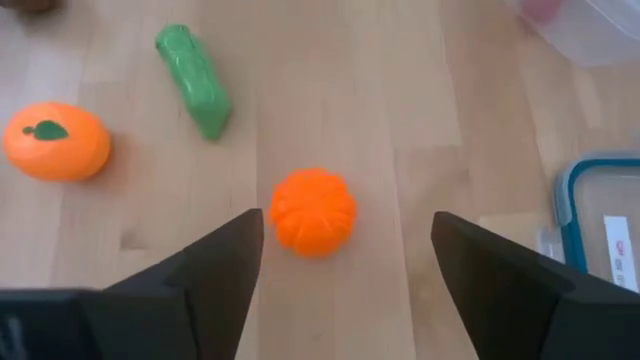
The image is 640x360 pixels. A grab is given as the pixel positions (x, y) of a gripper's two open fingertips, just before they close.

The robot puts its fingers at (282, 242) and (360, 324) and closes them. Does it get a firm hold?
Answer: No

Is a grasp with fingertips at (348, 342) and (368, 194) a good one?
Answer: No

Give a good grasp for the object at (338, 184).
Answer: [[267, 248], [360, 184]]

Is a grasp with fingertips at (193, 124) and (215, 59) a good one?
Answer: No

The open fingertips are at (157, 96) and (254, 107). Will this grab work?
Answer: Yes

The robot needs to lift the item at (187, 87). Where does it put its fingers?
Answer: [[169, 97], [229, 64]]

